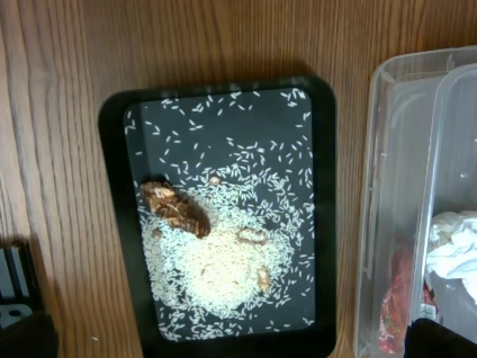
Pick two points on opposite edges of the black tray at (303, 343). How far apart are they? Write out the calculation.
True size ≈ 20.6 cm
Edge pixels: (121, 236), (335, 218)
Size in the image = √((335 - 121)² + (236 - 218)²) = 215 px
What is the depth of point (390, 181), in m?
0.331
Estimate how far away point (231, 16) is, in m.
0.298
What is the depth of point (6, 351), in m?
0.074
